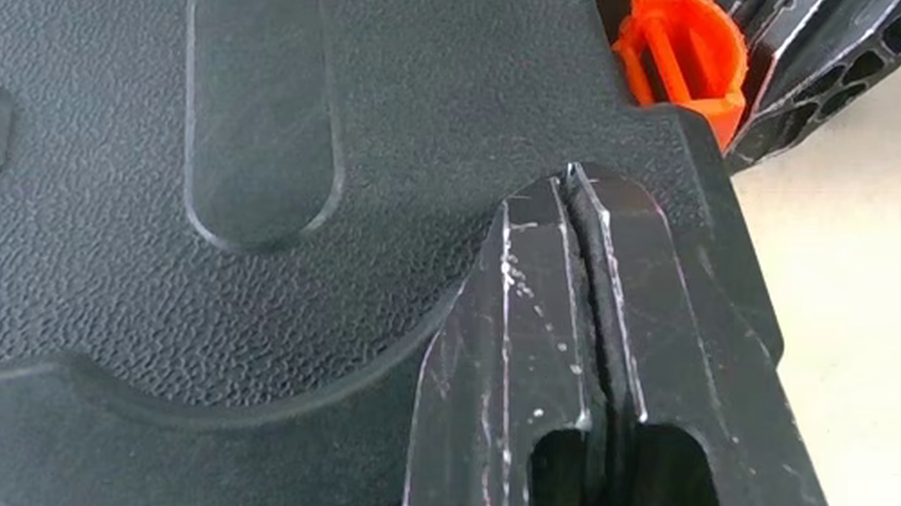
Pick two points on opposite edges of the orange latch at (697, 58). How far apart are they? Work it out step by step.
Real size ≈ 2.4 cm
Edge pixels: (626, 19), (741, 83)
Apparent size = √((741 − 626)² + (83 − 19)²) = 132 px
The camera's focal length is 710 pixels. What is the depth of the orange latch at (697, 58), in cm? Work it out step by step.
Depth = focal length × real size ÷ apparent size = 710 × 2.4 ÷ 132 = 12.9 cm
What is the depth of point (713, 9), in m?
0.123
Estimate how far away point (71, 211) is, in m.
0.101
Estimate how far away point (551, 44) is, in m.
0.112
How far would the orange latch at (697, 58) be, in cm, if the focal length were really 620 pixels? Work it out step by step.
Depth = focal length × real size ÷ apparent size = 620 × 2.4 ÷ 132 = 11.3 cm
